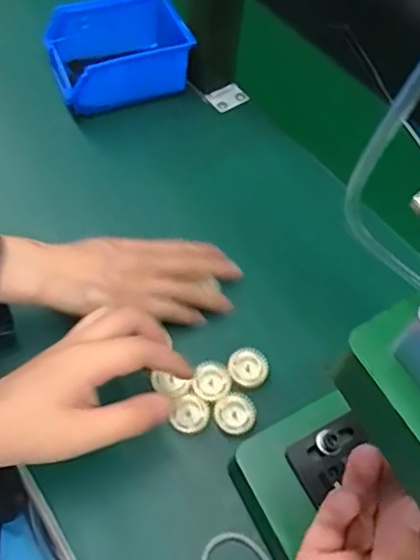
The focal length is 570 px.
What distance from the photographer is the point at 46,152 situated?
2.013 ft

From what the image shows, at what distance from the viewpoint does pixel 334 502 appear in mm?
303

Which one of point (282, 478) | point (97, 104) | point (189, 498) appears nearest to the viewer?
point (282, 478)

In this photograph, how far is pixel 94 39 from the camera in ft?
2.010

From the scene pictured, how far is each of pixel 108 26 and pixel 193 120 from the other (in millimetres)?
138

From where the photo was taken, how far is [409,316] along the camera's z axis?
20.3 cm

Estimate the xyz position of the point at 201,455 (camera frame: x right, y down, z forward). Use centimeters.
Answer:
(-0.6, 13.5, 45.0)

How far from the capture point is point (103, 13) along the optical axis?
59.5cm

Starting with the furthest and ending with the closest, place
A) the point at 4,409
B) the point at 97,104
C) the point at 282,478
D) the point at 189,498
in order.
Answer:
1. the point at 97,104
2. the point at 189,498
3. the point at 282,478
4. the point at 4,409

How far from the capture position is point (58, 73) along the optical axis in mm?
616

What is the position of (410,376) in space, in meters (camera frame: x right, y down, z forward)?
(0.070, 0.033, 0.201)

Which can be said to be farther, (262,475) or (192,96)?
(192,96)

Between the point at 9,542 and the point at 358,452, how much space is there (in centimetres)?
40.3

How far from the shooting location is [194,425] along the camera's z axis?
444mm

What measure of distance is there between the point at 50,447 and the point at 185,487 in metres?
0.132

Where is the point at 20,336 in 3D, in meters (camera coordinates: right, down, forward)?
(-0.161, 0.048, 0.485)

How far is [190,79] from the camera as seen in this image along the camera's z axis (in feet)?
2.013

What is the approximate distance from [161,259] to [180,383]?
0.101 m

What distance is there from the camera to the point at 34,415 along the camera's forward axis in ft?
1.131

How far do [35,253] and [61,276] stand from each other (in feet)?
0.088

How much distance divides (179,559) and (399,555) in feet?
0.666

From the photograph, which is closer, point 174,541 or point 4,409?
point 4,409

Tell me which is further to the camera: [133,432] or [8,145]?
[8,145]
